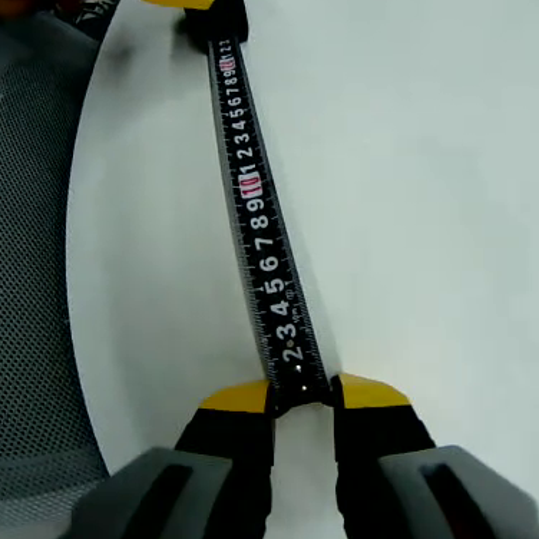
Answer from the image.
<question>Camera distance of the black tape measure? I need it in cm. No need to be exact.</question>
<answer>12 centimetres.</answer>
